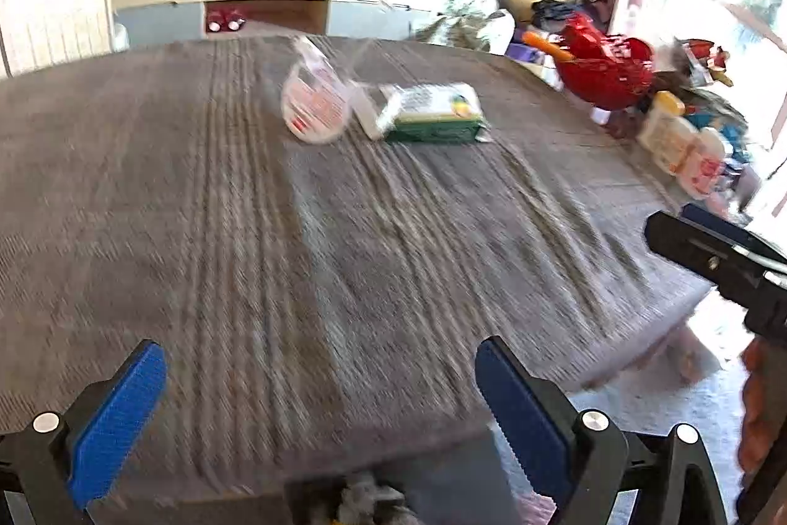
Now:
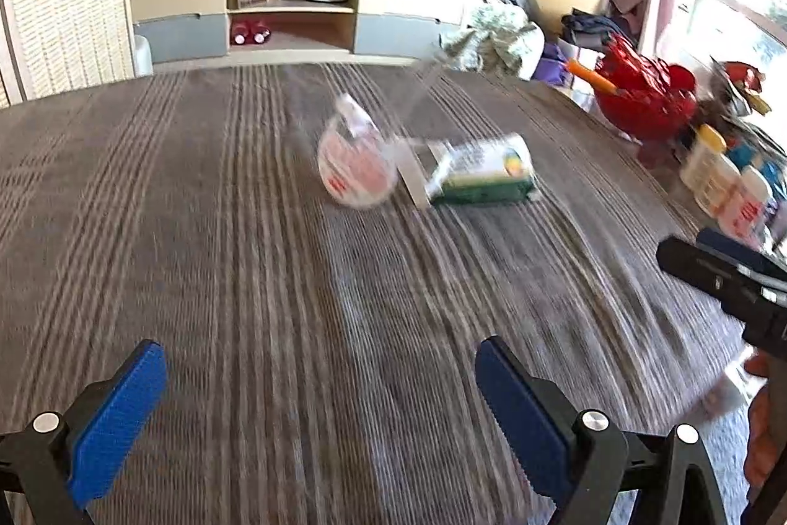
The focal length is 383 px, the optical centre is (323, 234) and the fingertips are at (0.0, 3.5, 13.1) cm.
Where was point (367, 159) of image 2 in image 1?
[325, 98]
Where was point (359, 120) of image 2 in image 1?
[314, 56]
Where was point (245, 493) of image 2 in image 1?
[207, 372]
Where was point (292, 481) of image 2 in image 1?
[253, 360]
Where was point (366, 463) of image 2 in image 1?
[324, 344]
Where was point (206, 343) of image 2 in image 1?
[178, 246]
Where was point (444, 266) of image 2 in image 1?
[395, 187]
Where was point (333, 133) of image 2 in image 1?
[295, 80]
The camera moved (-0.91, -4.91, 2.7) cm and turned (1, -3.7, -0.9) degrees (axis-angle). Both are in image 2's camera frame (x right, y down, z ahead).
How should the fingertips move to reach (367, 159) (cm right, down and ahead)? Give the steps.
Same point in image 1: (325, 98)
Lens distortion: too large to triangulate
Estimated depth ≈ 25.6 cm
Right of the camera ≈ 3.1 cm
Down from the camera ≈ -5.1 cm
From the fingertips = (right, down, depth) - fingertips = (3.1, -5.1, 25.6) - (0.0, 3.5, 13.1) = (3.1, -8.6, 12.5) cm
Would closing now pinch that exact spot? no
